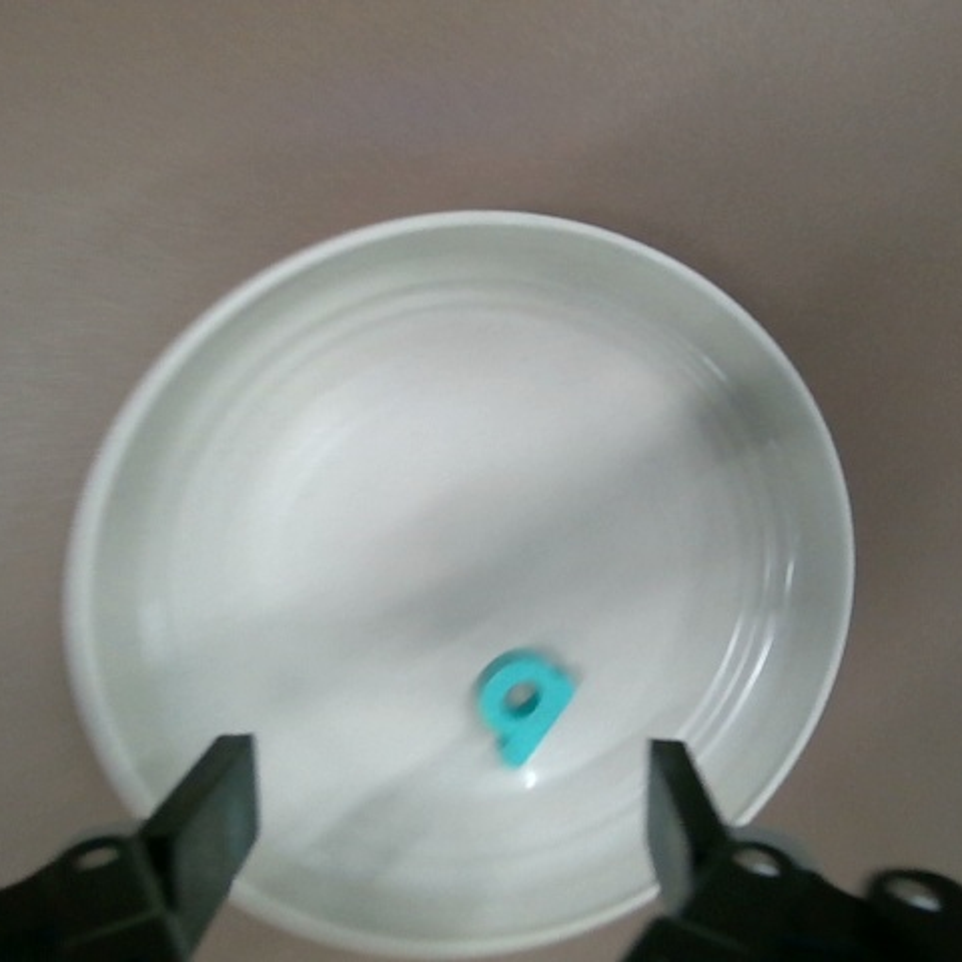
How far left or right should I steer the arm to line up with the beige plate at 423,461 (mm)? Answer: left 11 mm
The beige plate at 423,461: still ahead of the fingertips after they advance 98 mm in the direction they face? Yes or no? Answer: no
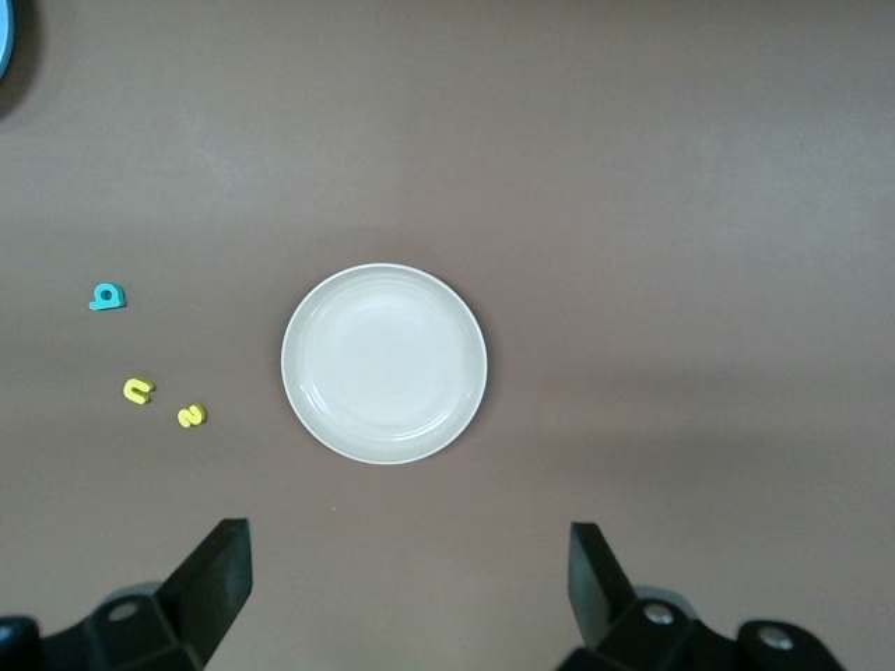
How far left or right should I steer the arm to line up with the beige plate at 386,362 (mm)? Answer: left 50 mm
The beige plate: still ahead of the fingertips after they advance 600 mm in the direction they face? Yes or no? Answer: no
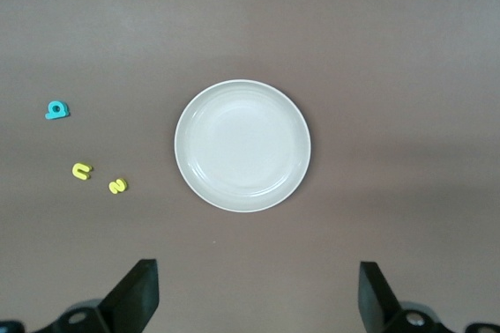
How far left or right should I steer the arm to line up with the beige plate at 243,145 (mm)? Answer: left 47 mm
